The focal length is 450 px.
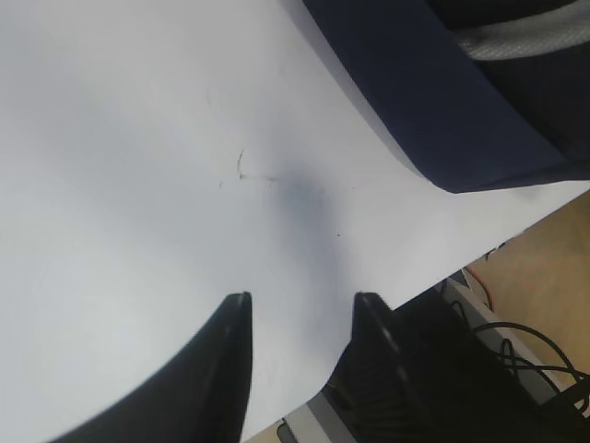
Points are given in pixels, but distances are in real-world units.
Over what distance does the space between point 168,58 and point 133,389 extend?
228 mm

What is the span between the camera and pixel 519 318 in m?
1.30

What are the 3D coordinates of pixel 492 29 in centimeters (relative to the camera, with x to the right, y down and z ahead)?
(9.0, -8.1, 20.8)

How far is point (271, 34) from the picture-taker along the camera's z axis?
0.32 metres

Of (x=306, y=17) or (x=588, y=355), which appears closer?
(x=306, y=17)

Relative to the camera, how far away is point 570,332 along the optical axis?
133.2 centimetres

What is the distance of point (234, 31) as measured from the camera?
1.020 ft

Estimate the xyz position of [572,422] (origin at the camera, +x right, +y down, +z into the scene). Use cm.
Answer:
(35.1, 27.3, 57.7)

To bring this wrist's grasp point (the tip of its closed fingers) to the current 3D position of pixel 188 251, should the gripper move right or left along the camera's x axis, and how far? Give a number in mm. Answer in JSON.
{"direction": "left", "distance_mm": 77}

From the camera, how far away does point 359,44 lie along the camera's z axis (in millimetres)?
283

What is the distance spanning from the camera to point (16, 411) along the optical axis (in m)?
0.30

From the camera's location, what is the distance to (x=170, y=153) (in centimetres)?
30.9

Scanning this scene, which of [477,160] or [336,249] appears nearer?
[477,160]

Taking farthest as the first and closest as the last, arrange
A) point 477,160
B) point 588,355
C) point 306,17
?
point 588,355, point 306,17, point 477,160

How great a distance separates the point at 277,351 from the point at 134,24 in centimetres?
24.7

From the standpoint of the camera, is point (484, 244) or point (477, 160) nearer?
point (477, 160)

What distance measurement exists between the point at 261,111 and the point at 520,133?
169mm

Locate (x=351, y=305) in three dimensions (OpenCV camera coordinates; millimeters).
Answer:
(43, 76, 348)

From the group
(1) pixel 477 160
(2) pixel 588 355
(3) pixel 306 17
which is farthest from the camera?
(2) pixel 588 355

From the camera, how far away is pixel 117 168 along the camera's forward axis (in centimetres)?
30.3

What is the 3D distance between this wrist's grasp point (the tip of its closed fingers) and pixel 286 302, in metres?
0.22

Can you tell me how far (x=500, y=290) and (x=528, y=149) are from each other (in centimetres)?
119.1

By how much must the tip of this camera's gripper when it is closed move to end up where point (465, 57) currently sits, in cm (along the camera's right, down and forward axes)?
(7.8, -10.2, 9.6)

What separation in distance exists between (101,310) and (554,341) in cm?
138.5

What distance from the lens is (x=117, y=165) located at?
0.30 meters

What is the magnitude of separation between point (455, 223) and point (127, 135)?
25.3cm

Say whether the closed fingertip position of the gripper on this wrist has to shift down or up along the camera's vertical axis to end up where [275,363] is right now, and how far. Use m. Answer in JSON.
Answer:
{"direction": "down", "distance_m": 0.085}
